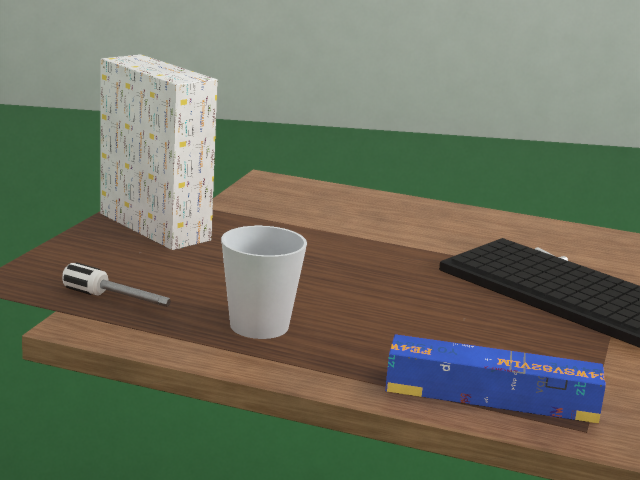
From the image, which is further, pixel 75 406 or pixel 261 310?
pixel 75 406

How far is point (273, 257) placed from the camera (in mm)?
1058

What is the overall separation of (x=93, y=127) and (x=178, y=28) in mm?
541

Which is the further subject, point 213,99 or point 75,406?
point 75,406

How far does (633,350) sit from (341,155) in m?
3.117

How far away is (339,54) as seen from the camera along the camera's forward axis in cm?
450.3

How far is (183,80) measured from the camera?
1.258 meters

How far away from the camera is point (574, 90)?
4.558 m

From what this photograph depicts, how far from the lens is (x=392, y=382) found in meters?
1.012

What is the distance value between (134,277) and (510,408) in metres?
0.458

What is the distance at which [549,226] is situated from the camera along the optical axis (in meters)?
1.491

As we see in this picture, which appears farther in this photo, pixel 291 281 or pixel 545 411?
pixel 291 281

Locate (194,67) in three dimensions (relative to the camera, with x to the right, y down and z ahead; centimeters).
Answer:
(-51.9, -71.3, 452.2)

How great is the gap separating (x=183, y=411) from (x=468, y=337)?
1.288m

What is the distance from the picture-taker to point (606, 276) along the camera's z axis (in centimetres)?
128.3

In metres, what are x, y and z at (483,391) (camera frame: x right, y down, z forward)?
(0.149, 0.138, 0.998)

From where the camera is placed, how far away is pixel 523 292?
4.038 feet
